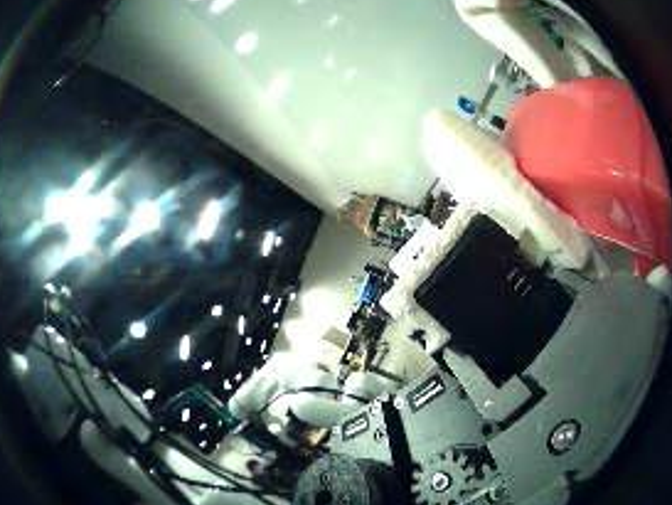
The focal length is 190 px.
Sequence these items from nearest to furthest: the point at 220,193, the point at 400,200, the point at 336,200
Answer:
the point at 400,200, the point at 220,193, the point at 336,200

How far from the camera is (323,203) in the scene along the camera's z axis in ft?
16.56

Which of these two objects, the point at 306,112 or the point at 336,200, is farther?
the point at 336,200

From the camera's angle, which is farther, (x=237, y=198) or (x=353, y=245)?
(x=353, y=245)

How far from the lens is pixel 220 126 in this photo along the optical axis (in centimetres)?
197.3

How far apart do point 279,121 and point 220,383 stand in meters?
6.89

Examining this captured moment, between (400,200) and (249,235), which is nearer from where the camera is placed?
(400,200)

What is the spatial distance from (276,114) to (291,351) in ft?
23.70

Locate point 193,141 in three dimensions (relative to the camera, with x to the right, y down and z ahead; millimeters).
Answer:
(-2280, -1777, 2213)

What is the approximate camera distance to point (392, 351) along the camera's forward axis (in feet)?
12.25

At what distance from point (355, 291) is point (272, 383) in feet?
19.60

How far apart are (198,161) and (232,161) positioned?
2.365ft

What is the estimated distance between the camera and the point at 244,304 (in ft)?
15.64

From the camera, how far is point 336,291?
6.50 meters

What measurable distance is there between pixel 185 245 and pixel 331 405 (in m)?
3.66

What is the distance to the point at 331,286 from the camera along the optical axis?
6.59 metres

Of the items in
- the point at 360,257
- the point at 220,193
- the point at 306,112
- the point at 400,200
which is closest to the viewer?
the point at 306,112

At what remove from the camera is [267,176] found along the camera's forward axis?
4.01m

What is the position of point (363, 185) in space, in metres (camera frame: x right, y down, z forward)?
(0.359, -0.883, 2.381)

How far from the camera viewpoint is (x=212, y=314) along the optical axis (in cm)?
359.3

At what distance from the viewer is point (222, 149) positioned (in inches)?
108.73

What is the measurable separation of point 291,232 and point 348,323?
354.2 cm

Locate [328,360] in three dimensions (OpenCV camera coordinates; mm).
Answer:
(-260, 3818, 5992)
